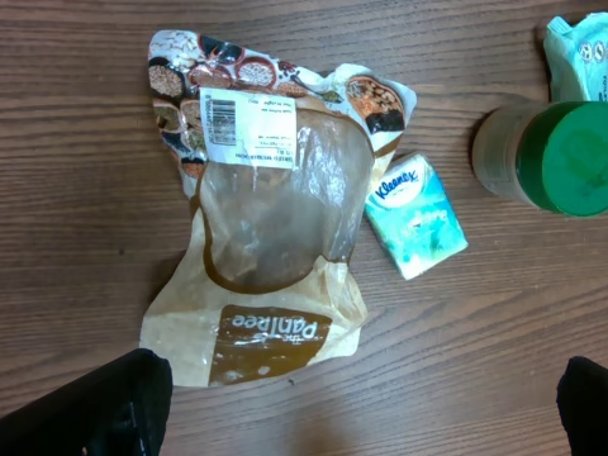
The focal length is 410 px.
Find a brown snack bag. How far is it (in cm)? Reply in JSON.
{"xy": [279, 133], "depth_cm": 22.0}
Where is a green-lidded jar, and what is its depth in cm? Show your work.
Location: (555, 151)
Endpoints: (556, 103), (556, 212)
Apparent size = 212 - 103 = 109 px
Physical size ~ 6.3 cm
Depth = focal length * physical size / apparent size = 410 * 6.3 / 109 = 23.7 cm
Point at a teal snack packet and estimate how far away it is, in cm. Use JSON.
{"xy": [592, 50], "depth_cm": 27.8}
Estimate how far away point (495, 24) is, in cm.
28.5
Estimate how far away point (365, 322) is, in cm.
32.0
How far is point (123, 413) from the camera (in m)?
0.082
